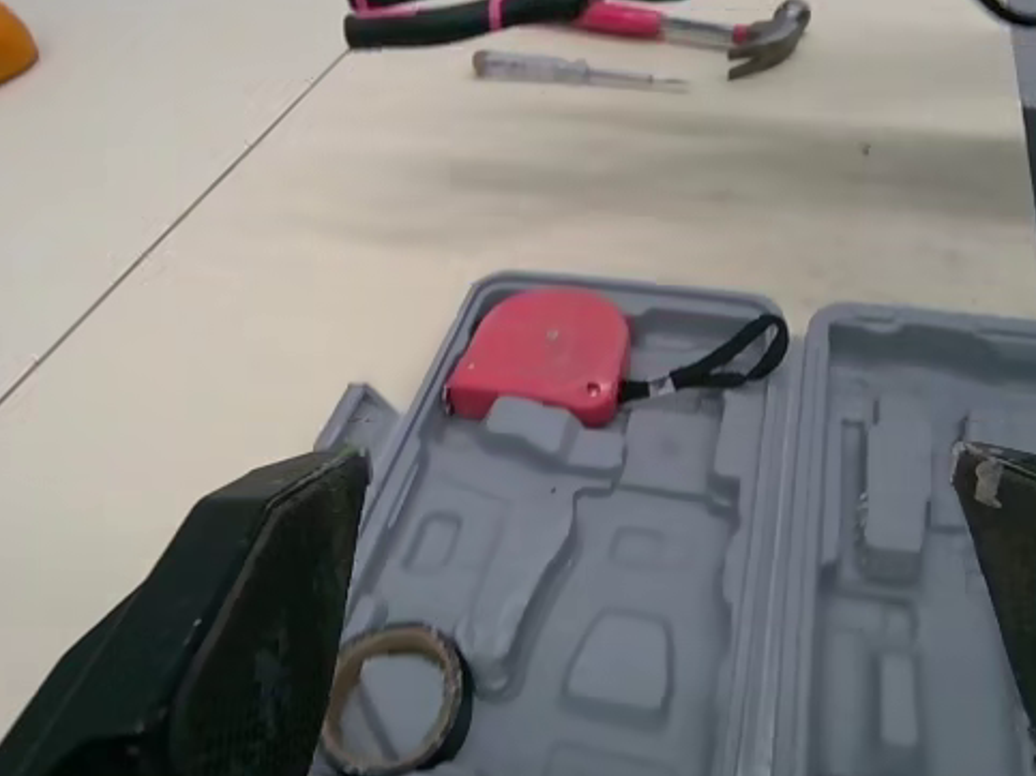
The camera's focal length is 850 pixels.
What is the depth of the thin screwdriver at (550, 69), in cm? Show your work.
Actual size ≈ 12.3 cm
Endpoints: (472, 63), (686, 82)
Apparent size = √((686 - 472)² + (82 - 63)²) = 215 px
Depth = focal length × actual size / apparent size = 850 × 12.3 / 215 = 48.6 cm
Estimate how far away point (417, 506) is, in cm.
26.8
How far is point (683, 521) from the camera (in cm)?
25.9
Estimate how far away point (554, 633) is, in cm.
23.6
